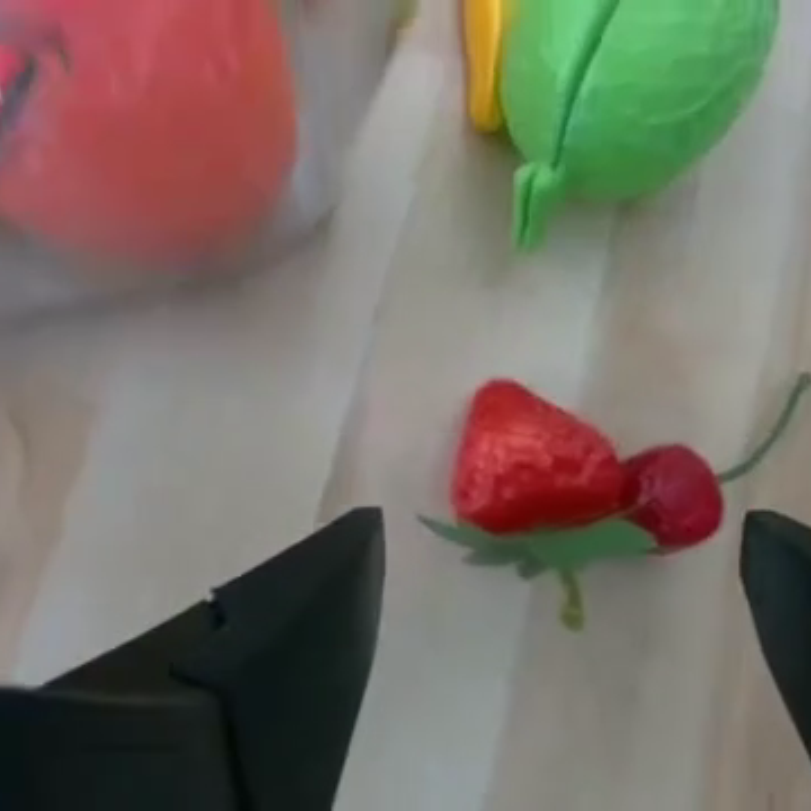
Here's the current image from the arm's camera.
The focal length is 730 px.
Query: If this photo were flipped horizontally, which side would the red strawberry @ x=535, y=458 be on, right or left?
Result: left
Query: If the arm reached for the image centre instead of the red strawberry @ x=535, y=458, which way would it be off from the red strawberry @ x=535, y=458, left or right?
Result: left
